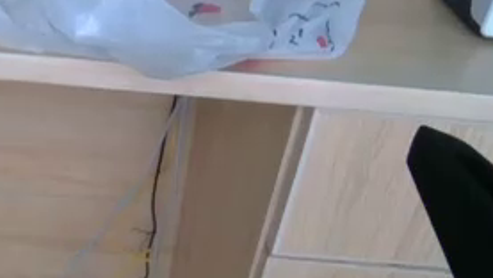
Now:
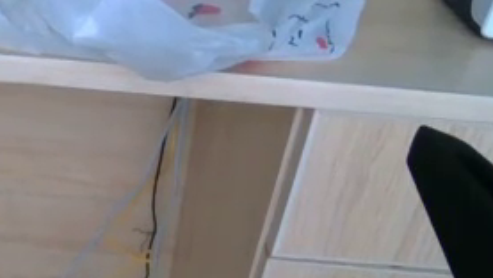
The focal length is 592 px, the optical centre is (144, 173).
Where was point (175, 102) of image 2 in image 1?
[175, 100]
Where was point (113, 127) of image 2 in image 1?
[113, 126]
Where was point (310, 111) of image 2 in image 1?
[310, 110]
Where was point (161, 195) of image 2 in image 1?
[160, 194]
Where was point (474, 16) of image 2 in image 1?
[473, 16]
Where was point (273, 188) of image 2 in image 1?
[273, 186]
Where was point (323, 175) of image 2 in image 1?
[323, 174]
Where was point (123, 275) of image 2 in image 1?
[123, 274]
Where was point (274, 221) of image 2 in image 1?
[275, 220]
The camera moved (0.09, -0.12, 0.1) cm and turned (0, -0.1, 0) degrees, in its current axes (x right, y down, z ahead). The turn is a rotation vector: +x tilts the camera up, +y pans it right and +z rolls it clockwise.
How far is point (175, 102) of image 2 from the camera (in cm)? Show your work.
Same point in image 1: (175, 100)
Lens distortion: small
With the camera's turn undone = (175, 100) rotated by (0, 0.1, 0) degrees = (176, 100)
Disparity in y = 100 - 102 = -2 px, too small to triangulate
Depth ~ 88.9 cm
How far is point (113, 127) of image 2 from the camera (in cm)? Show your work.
Same point in image 1: (113, 126)
Lens distortion: small
With the camera's turn undone = (113, 126) rotated by (0, 0.1, 0) degrees = (114, 126)
Disparity in x = 114 - 113 = 1 px, too small to triangulate
Depth ~ 93.5 cm
